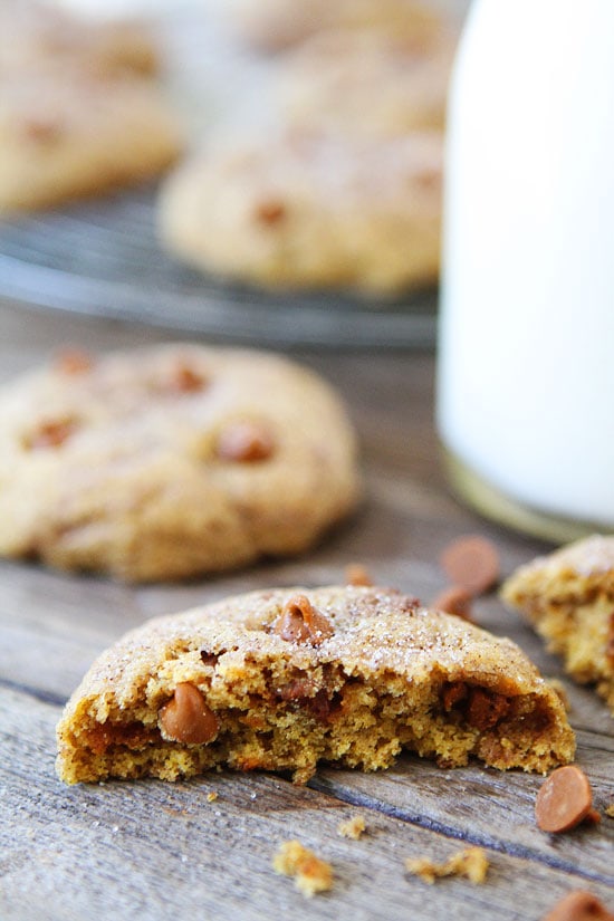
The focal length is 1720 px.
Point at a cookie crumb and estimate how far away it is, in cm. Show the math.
Location: (451, 866)
Opposite edges: (405, 869), (488, 864)
Span in the image = sqrt((488 - 405)^2 + (869 - 864)^2) = 83 px
Real span ≈ 1.1 cm
Depth = focal length * real span / span in the image = 1720 * 1.1 / 83 = 22.8 cm
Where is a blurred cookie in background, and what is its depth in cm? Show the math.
Location: (310, 211)
Opposite edges: (161, 211), (440, 211)
Span in the image = 440 - 161 = 279 px
Real span ≈ 6.5 cm
Depth = focal length * real span / span in the image = 1720 * 6.5 / 279 = 40.1 cm
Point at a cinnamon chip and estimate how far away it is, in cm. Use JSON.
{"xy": [564, 799], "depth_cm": 23.2}
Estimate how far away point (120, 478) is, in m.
0.300
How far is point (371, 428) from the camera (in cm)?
36.1
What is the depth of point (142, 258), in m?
0.408
